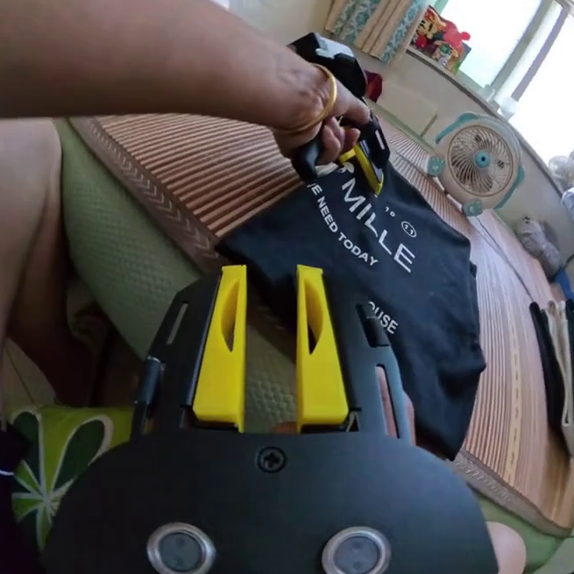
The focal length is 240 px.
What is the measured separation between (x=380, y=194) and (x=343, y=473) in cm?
43.2

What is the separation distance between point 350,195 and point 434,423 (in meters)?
0.318

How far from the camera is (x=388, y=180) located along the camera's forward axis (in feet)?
1.403

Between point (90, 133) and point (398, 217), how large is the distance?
50.5 cm

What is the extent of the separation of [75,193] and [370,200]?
0.431 meters

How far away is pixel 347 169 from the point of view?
364mm

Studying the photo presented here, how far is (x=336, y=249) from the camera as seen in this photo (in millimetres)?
283

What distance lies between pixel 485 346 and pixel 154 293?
1.647 feet

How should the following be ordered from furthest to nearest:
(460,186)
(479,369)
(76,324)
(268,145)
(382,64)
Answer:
1. (382,64)
2. (460,186)
3. (76,324)
4. (268,145)
5. (479,369)

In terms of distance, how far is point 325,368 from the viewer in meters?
0.074

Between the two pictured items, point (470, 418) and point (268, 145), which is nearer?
point (470, 418)

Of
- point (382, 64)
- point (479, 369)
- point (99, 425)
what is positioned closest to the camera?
point (99, 425)

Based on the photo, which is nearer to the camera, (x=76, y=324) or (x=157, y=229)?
(x=157, y=229)

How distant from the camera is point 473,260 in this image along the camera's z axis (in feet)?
1.669

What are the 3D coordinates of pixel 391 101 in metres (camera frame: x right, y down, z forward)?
(0.811, -1.364, 1.420)

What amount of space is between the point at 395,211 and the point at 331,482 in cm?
42.9

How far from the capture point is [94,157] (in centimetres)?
22.9

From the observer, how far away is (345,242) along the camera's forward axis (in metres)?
0.299

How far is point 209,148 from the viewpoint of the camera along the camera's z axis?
30.9cm

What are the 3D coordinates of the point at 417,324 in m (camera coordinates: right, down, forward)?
(0.155, 0.046, 0.268)

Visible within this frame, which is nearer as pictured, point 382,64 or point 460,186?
point 460,186

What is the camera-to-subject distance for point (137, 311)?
8.83 inches

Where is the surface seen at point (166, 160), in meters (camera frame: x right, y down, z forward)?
(-0.154, -0.162, 0.266)
